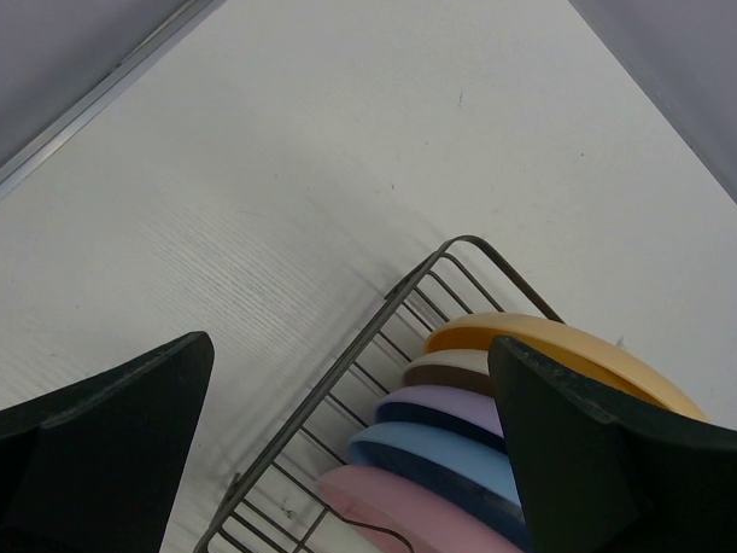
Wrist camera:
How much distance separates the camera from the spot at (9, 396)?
287 mm

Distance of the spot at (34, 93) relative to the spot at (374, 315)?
289 mm

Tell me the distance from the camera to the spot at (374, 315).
380 mm

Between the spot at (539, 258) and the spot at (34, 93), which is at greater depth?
the spot at (539, 258)

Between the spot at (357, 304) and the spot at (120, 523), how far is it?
287 mm

